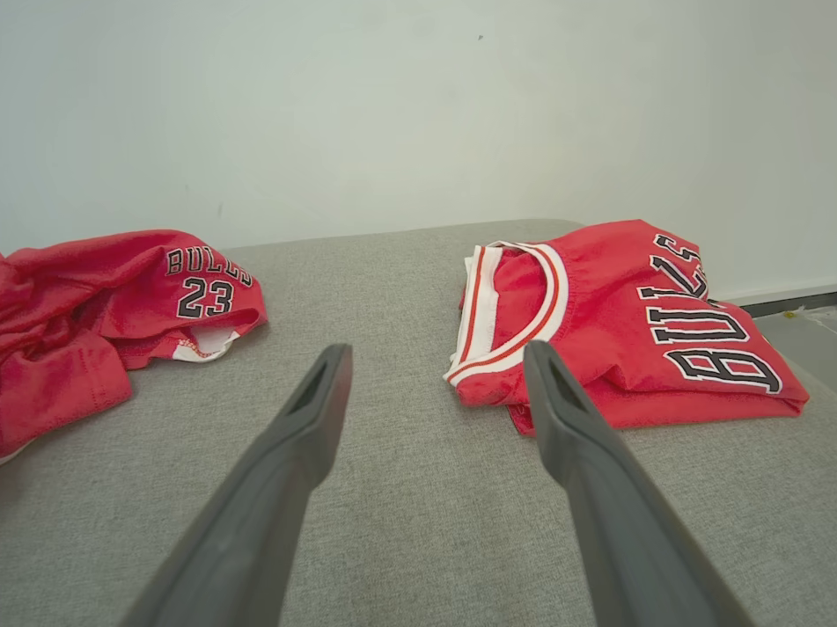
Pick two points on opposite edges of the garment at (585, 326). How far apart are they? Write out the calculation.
Real span ≈ 19.4 cm
Endpoints: (457, 336), (747, 315)
Span in the image = √((747 - 457)² + (336 - 315)²) = 291 px
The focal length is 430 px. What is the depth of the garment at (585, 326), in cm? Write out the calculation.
Distance from the camera = focal length × real span / span in the image = 430 × 19.4 / 291 = 28.7 cm
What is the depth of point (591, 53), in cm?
59.7
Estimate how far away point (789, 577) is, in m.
0.185
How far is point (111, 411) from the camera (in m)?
0.243
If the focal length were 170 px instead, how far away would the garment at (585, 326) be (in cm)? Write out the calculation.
Distance from the camera = focal length × real span / span in the image = 170 × 19.4 / 291 = 11.3 cm
